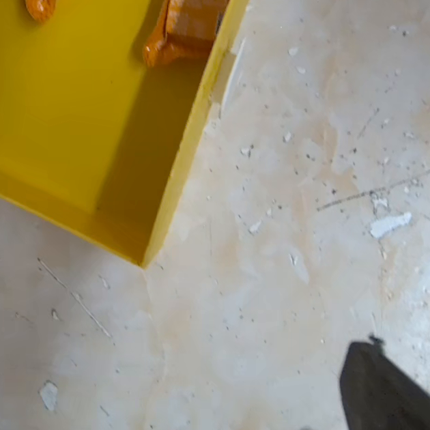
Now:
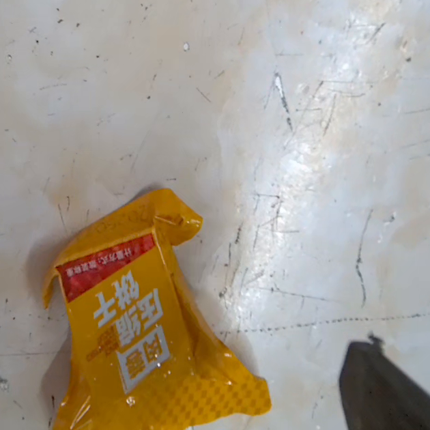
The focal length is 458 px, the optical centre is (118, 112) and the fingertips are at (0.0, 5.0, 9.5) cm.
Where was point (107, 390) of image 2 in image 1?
out of view
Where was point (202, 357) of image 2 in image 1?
out of view
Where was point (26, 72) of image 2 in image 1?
[220, 347]
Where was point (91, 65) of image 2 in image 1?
[261, 347]
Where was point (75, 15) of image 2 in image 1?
[251, 314]
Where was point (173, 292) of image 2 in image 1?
out of view
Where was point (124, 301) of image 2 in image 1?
out of view
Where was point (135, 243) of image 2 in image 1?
out of view
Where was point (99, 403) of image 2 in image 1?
out of view
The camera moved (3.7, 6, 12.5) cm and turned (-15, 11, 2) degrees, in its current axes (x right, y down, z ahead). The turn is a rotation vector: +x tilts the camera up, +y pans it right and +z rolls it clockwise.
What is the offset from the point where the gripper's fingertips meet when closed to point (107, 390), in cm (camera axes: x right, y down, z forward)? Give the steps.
In image 1: out of view, so can't triangulate
Estimated depth ≈ 13.1 cm
Right of the camera ≈ -0.3 cm
Down from the camera ≈ 7.5 cm
Offset = (right, down, depth) - fingertips = (-0.3, 7.5, 13.1) - (0.0, 5.0, 9.5) = (-0.3, 2.5, 3.6) cm
Between the fingers? no
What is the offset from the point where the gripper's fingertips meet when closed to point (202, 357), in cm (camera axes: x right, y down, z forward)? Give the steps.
In image 1: out of view, so can't triangulate
Estimated depth ≈ 13.3 cm
Right of the camera ≈ 2.4 cm
Down from the camera ≈ 6.7 cm
Offset = (right, down, depth) - fingertips = (2.4, 6.7, 13.3) - (0.0, 5.0, 9.5) = (2.4, 1.7, 3.8) cm
Between the fingers? no
